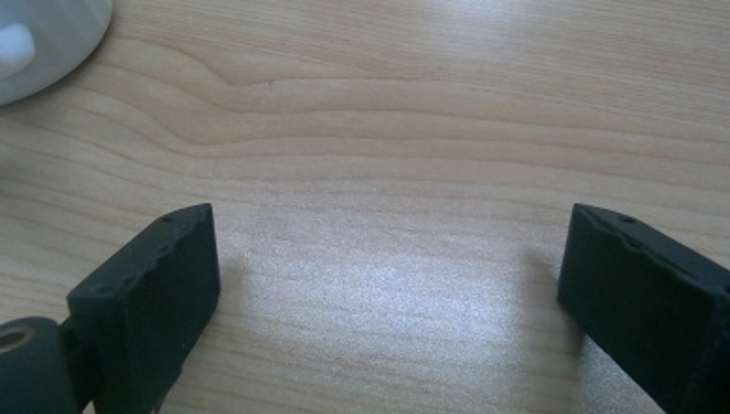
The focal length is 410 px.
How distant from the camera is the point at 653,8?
0.152 meters

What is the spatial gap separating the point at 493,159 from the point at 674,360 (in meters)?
0.069

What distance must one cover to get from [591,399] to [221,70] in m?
0.139

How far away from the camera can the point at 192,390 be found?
0.297 ft

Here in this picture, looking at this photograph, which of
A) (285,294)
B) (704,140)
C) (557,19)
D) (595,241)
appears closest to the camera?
(595,241)

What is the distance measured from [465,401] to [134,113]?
124mm

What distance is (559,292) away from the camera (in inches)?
3.92

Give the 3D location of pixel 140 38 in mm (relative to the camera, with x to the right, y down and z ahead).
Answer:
(-80, -60, 141)

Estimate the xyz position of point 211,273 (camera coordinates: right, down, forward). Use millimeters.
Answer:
(-32, 14, 84)

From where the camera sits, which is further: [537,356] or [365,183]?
[365,183]

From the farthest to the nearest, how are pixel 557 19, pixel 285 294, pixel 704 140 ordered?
pixel 557 19 → pixel 704 140 → pixel 285 294

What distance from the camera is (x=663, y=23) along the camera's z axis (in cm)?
14.8

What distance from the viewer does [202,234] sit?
8.0cm

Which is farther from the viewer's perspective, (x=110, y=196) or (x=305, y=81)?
(x=305, y=81)

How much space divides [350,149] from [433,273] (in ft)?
0.143

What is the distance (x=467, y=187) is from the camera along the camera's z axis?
4.57 inches

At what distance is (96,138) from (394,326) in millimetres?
104

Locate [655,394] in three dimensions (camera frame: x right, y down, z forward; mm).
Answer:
(47, 30, 67)

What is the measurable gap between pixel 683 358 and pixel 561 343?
0.037 meters

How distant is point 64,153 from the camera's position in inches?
4.65

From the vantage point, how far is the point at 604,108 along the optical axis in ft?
0.427

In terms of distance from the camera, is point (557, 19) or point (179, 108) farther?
point (557, 19)

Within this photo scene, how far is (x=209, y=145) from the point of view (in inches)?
4.75
